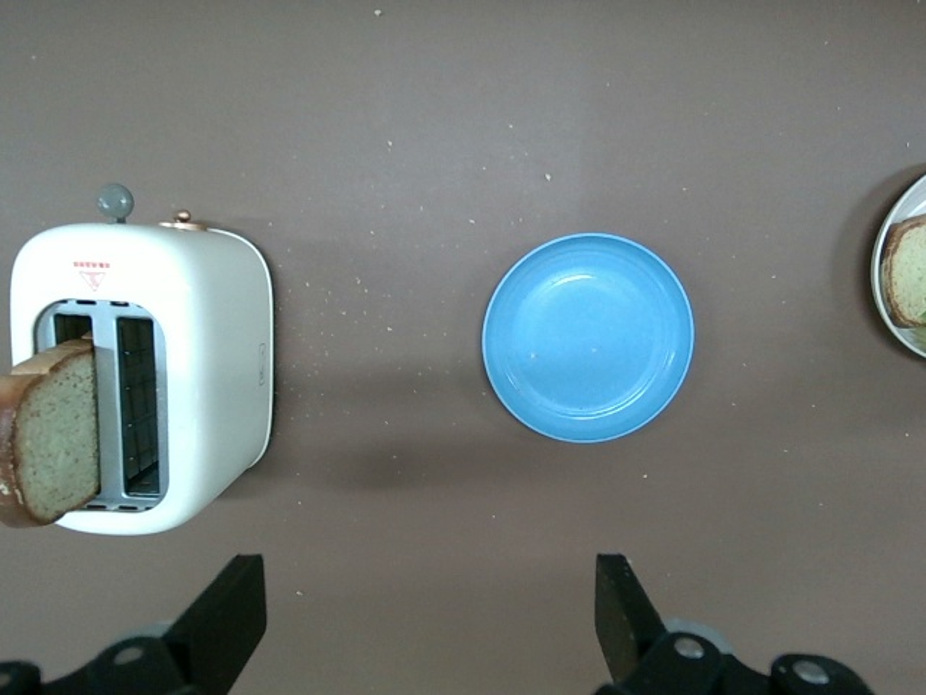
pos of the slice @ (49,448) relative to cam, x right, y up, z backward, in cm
(-25.9, -5.8, -34.5)
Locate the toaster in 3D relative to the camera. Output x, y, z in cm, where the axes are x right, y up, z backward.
(-19.9, 3.8, -37.4)
